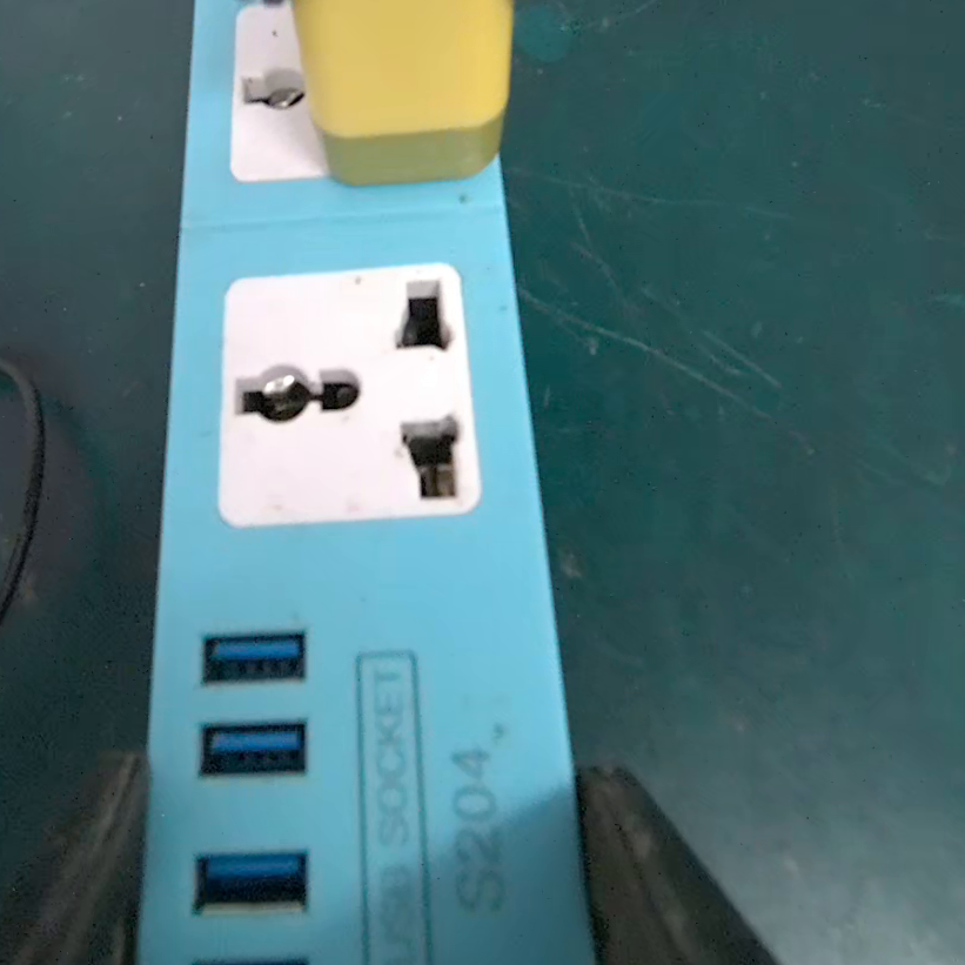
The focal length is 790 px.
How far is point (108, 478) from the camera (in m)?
0.133
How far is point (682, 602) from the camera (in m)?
0.118
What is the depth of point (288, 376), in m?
0.098
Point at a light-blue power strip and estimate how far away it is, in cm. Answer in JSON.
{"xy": [368, 919], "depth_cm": 7.4}
